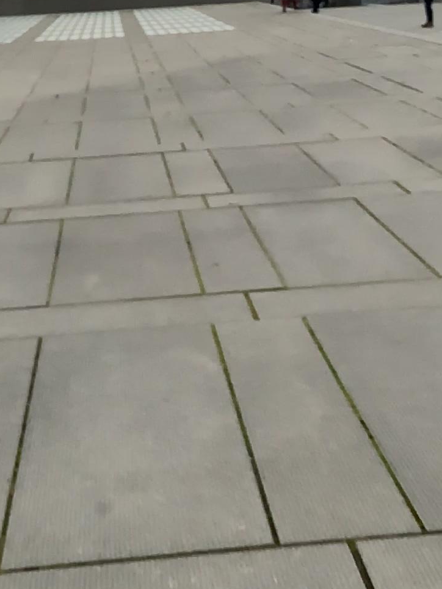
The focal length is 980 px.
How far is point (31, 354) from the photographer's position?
4.02 metres

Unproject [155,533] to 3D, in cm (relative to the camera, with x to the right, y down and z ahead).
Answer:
(-18, 66, 274)

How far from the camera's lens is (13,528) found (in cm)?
278

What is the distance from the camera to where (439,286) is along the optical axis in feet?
15.1

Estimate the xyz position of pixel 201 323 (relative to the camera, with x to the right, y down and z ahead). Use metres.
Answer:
(-0.09, 0.12, 4.29)

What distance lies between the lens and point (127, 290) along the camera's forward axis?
4.72m

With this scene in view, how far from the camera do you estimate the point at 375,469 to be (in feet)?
9.93

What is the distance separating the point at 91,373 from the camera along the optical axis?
3822mm

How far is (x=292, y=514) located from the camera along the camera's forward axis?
9.19 feet

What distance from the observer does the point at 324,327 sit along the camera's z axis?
418cm

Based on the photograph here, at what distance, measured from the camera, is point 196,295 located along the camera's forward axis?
15.2ft
